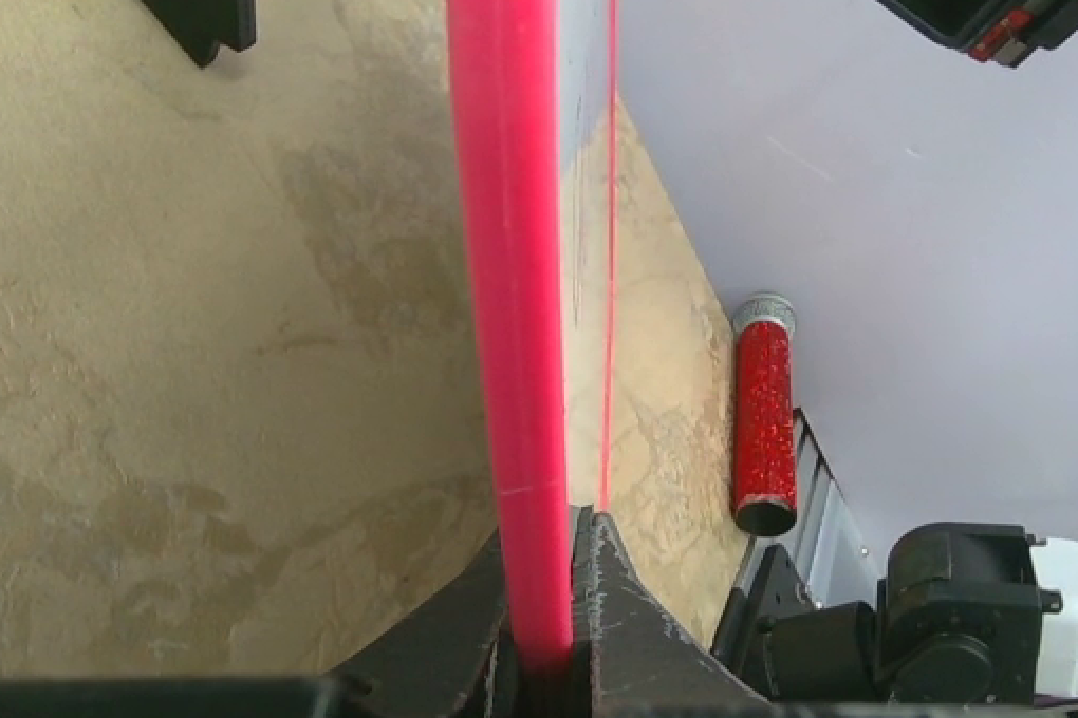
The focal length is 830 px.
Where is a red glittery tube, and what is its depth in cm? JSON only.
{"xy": [766, 322], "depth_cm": 64.6}
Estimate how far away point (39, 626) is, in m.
0.17
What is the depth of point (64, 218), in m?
0.21
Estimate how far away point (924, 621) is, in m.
0.38
